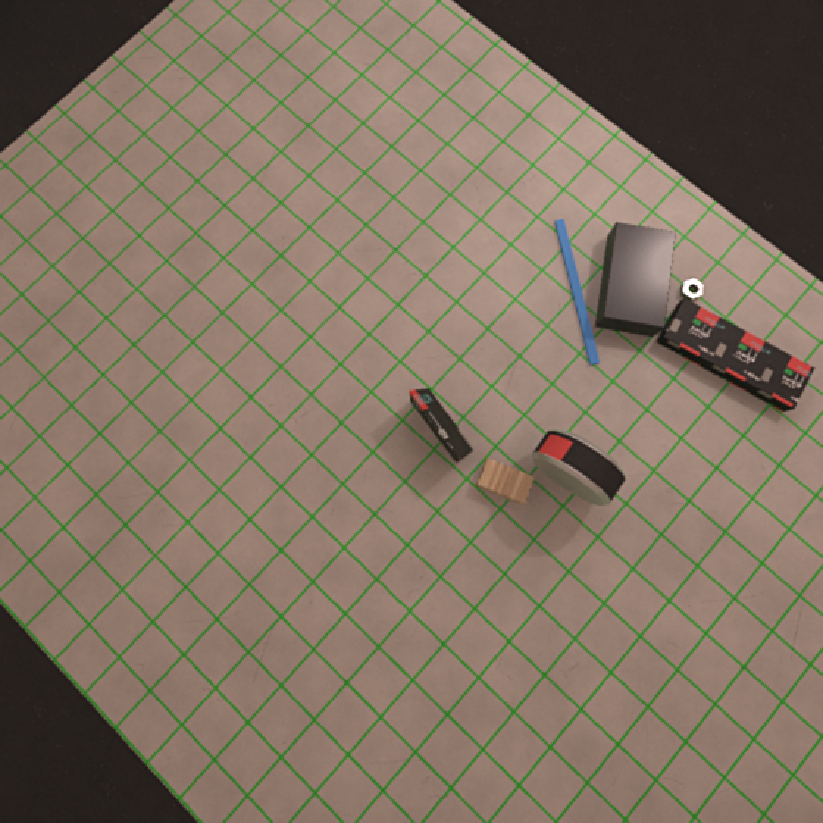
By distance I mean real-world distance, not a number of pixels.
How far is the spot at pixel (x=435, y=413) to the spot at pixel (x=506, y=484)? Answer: 100mm.
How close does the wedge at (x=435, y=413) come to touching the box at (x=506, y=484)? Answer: 15mm.
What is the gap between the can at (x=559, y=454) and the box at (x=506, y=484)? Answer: 9mm.
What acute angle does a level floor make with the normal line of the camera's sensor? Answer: 80°.
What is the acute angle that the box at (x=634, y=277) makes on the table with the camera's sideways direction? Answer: 79°.
